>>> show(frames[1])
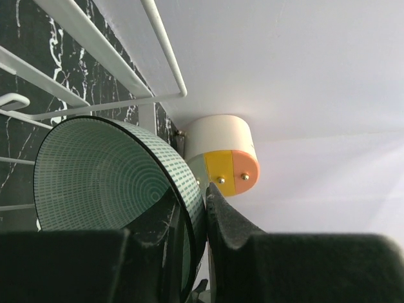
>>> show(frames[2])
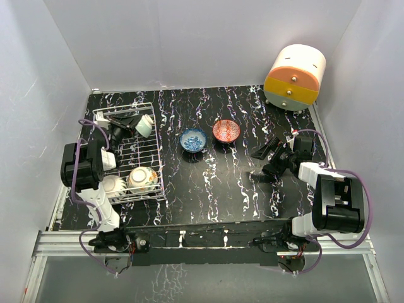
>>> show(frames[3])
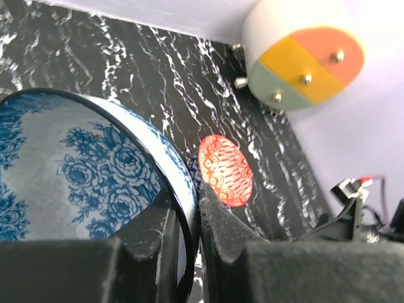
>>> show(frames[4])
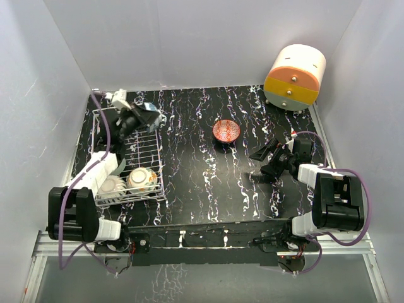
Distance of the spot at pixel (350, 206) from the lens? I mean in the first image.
Approx. 90.4 cm.
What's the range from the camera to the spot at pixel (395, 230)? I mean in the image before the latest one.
Approx. 49.8 cm.
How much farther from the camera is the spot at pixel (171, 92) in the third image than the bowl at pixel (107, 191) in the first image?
37.0 cm.
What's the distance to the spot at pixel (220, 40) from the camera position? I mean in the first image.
Approx. 48.2 cm.
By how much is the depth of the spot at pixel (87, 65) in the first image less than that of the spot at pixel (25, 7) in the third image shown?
8.2 cm.
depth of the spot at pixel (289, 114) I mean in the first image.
Approx. 81.2 cm.
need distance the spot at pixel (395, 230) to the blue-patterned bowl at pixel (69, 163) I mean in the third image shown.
Approx. 52.9 cm.
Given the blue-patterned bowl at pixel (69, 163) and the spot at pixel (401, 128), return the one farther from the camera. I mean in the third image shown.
The spot at pixel (401, 128).
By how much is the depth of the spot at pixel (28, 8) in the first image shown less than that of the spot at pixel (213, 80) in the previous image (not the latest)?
42.5 cm.
